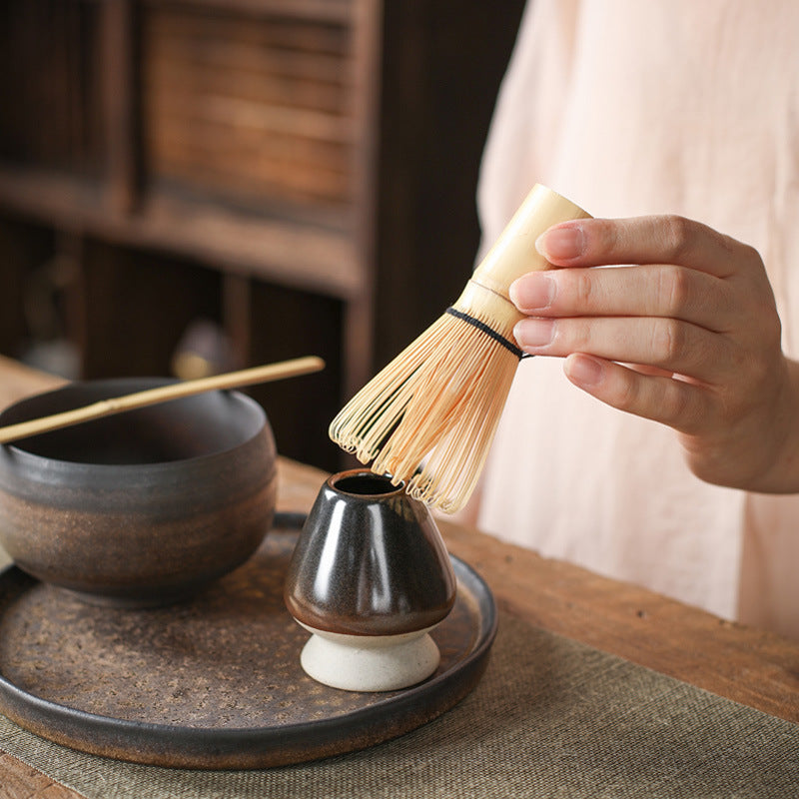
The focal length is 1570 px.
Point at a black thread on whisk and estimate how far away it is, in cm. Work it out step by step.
Pixel: (488, 332)
Endpoints: (447, 308), (531, 357)
Size in the image = √((531 − 447)² + (357 − 308)²) = 97 px
True size ≈ 3.1 cm
Distance from the camera = focal length × true size / size in the image = 1570 × 3.1 / 97 = 50.2 cm
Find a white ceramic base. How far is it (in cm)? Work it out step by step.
Pixel: (370, 659)
Endpoints: (300, 659), (439, 660)
Size in the image = √((439 − 300)² + (660 − 659)²) = 139 px
True size ≈ 4.6 cm
Distance from the camera = focal length × true size / size in the image = 1570 × 4.6 / 139 = 52.0 cm
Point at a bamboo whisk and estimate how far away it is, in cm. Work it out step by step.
Pixel: (452, 376)
Endpoints: (393, 480), (554, 193)
Size in the image = √((554 − 393)² + (480 − 193)²) = 329 px
True size ≈ 10.6 cm
Distance from the camera = focal length × true size / size in the image = 1570 × 10.6 / 329 = 50.6 cm
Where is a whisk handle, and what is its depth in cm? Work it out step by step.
Pixel: (523, 240)
Endpoints: (485, 288), (560, 195)
Size in the image = √((560 − 485)² + (288 − 195)²) = 119 px
True size ≈ 3.8 cm
Distance from the camera = focal length × true size / size in the image = 1570 × 3.8 / 119 = 50.1 cm
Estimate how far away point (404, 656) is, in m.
0.523
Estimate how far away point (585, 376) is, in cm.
52.1
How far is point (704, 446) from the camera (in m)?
0.598
